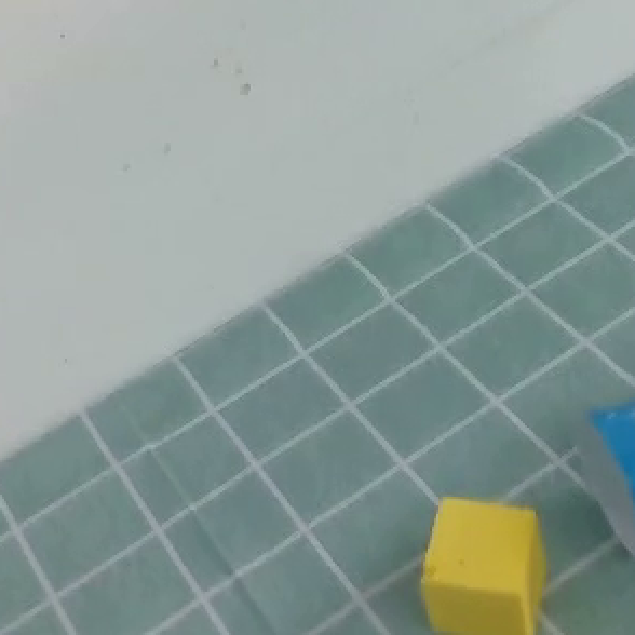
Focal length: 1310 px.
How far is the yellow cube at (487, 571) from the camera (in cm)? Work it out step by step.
Physical size ~ 4.5 cm
Edges: (424, 561), (545, 581)
Apparent size = sqrt((545 - 424)**2 + (581 - 561)**2) = 123 px
Depth = focal length * physical size / apparent size = 1310 * 4.5 / 123 = 47.9 cm
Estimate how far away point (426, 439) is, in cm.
54.8
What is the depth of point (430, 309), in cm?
60.4
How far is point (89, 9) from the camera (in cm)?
50.8
